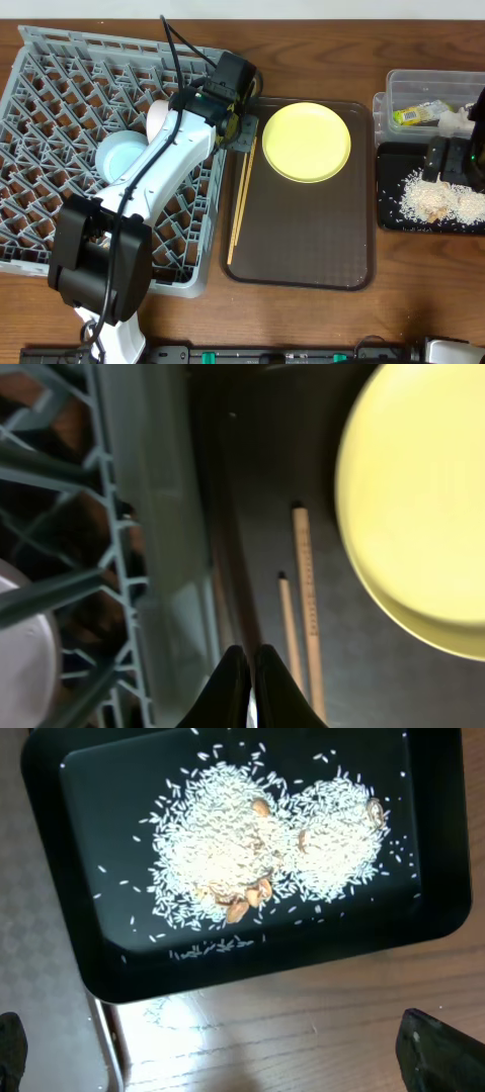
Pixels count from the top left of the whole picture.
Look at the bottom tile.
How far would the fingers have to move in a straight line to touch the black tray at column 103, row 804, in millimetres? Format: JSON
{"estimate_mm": 220}
